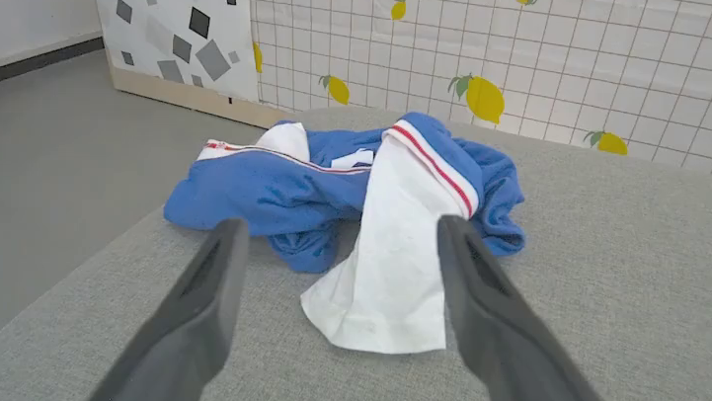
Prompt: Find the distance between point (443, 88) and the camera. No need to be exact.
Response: 41 inches

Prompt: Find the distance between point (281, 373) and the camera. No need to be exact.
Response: 10 inches

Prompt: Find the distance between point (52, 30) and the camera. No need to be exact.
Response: 64 inches

